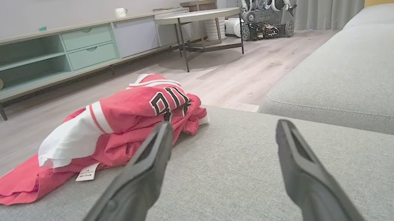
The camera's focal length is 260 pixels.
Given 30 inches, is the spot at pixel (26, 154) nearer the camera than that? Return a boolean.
false
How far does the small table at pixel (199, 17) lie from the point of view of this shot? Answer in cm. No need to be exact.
209 centimeters, roughly.
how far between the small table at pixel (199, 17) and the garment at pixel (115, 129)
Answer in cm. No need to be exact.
approx 189 centimeters
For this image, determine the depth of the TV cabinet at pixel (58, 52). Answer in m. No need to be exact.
Around 2.05 meters.
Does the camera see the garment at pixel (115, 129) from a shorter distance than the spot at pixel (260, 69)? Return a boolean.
true
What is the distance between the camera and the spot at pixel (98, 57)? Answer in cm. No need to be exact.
Depth: 222 centimeters.
